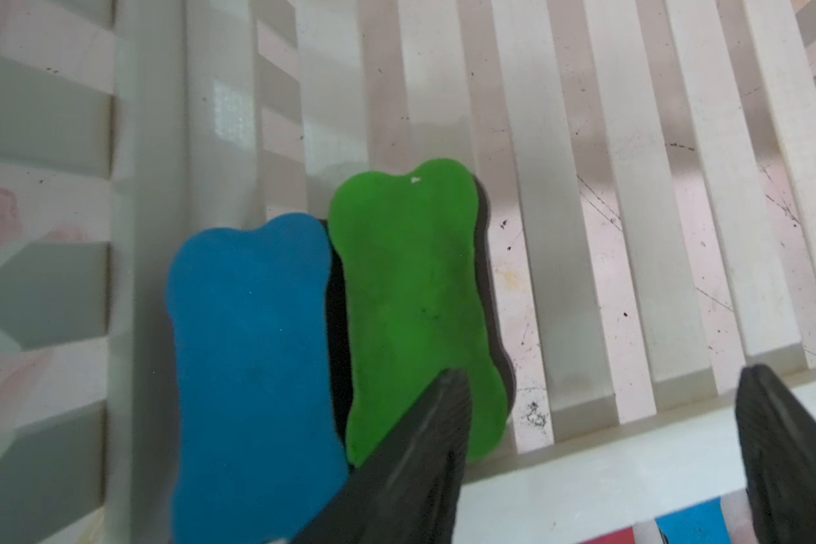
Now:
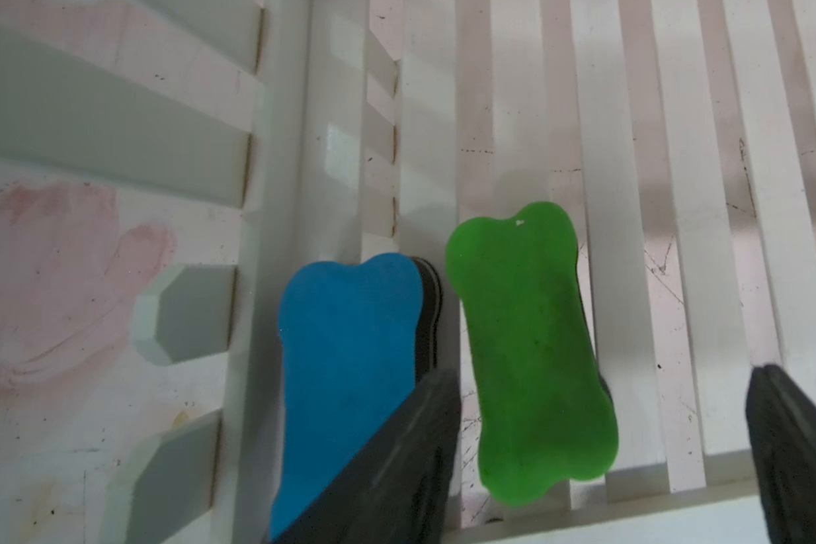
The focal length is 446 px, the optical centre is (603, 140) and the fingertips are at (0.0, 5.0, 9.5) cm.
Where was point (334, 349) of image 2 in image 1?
[232, 320]
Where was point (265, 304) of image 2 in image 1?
[149, 281]
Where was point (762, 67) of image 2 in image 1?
out of view
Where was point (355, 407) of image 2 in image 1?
[260, 378]
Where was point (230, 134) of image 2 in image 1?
[87, 96]
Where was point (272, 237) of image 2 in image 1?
[154, 209]
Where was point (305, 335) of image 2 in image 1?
[198, 308]
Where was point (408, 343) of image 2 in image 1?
[319, 306]
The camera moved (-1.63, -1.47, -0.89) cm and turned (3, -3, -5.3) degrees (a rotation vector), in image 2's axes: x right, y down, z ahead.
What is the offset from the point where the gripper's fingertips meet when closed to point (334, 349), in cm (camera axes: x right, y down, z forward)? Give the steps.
Match in image 1: (232, 320)
Lens distortion: small
Corrected for the turn = (232, 320) rotated by (-3, 3, 5.3) degrees = (247, 306)
Shift in x = 247 − 334 = -87 px
Pixels from centre = 247 − 603 = -356 px
Depth = (focal length × move right − pixels from centre × move ahead) ÷ shift = (446 × (-1.63) − (-356) × (-0.89)) ÷ (-87) = (-726.98 − 316.84) ÷ (-87) = -1043.82 ÷ (-87) = 12.0 cm
Right of the camera ≈ -7.2 cm
Down from the camera ≈ 5.3 cm
From the fingertips = (right, down, depth) − fingertips = (-7.2, 5.3, 12.0) − (0.0, 5.0, 9.5) = (-7.2, 0.3, 2.5) cm
Between the fingers? no
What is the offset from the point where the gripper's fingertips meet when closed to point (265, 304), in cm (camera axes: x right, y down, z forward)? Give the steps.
Match in image 1: (149, 281)
Lens distortion: small
Corrected for the turn = (149, 281) rotated by (-3, 3, 5.3) degrees = (176, 259)
Shift in x = 176 − 265 = -89 px
Pixels from centre = 176 − 603 = -427 px
Depth = (focal length × move right − pixels from centre × move ahead) ÷ shift = (446 × (-1.63) − (-427) × (-0.89)) ÷ (-89) = (-726.98 − 380.03) ÷ (-89) = -1107.01 ÷ (-89) = 12.4 cm
Right of the camera ≈ -9.4 cm
Down from the camera ≈ 4.3 cm
From the fingertips = (right, down, depth) − fingertips = (-9.4, 4.3, 12.4) − (0.0, 5.0, 9.5) = (-9.4, -0.7, 2.9) cm
Between the fingers? no
